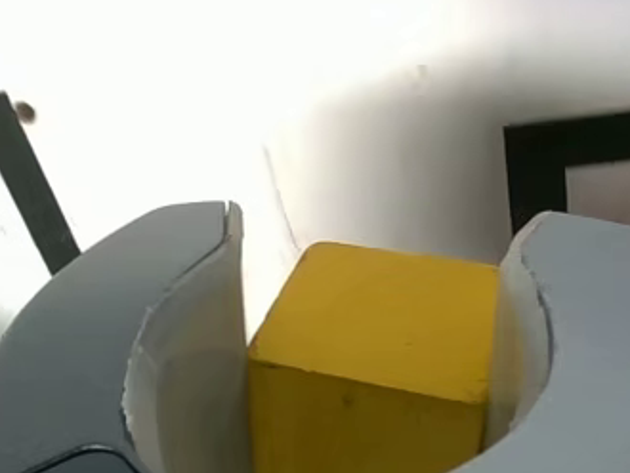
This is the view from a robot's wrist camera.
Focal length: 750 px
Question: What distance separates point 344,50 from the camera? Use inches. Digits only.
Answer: 9.5

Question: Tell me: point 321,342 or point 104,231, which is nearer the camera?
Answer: point 321,342

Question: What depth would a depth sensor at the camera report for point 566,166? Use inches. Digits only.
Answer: 9.8

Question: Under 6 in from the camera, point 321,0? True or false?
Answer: false

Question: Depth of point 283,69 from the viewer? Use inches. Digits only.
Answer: 9.8

